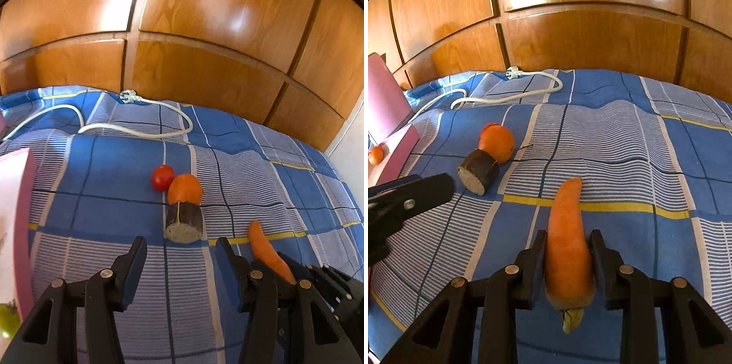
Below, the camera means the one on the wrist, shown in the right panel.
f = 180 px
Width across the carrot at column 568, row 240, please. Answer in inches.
1.0 inches.
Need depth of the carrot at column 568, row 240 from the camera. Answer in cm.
9.8 centimetres.
